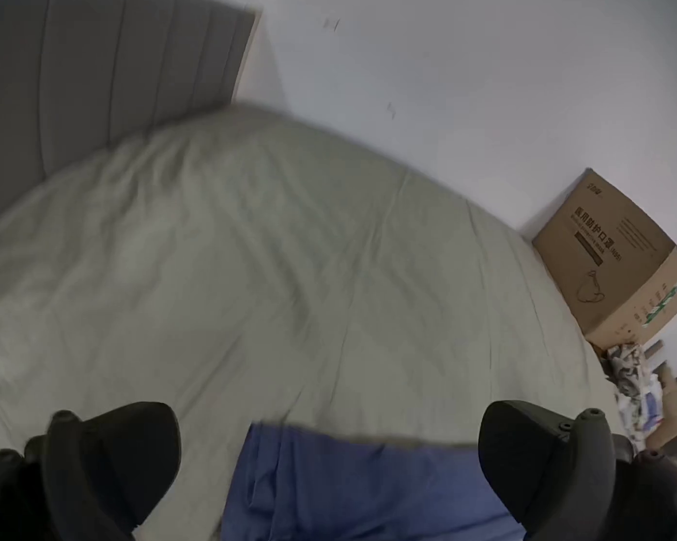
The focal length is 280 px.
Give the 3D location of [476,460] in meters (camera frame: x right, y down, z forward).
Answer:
(0.173, 0.235, 0.259)

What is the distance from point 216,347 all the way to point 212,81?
0.803 m

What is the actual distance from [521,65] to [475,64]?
0.192 meters

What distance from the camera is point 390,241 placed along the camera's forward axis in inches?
20.32

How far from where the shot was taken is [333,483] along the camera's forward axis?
0.196 m

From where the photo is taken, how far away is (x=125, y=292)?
0.232 metres

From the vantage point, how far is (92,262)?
0.230m

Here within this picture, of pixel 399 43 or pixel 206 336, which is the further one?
pixel 399 43

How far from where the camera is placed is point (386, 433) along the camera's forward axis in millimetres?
251

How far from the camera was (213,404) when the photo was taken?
205 millimetres

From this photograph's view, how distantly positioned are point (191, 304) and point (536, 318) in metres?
0.752

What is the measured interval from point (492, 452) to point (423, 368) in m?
0.280

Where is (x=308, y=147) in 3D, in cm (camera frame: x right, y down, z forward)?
(-8.1, -34.0, 71.0)

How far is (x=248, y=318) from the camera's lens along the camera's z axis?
0.925 ft

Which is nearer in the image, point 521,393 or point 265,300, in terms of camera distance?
point 265,300

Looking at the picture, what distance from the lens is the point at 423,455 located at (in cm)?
24.5

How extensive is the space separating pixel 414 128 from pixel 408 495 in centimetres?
106.3

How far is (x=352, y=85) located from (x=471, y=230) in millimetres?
650

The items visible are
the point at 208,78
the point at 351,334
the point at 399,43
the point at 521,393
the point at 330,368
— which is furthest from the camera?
the point at 399,43

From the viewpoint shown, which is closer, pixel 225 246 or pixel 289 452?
pixel 289 452

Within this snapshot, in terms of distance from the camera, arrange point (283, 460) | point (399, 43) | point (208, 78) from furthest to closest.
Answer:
point (399, 43), point (208, 78), point (283, 460)

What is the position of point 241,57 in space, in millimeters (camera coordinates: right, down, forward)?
(-334, -748, 732)

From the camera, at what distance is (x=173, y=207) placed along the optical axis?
34.6 cm
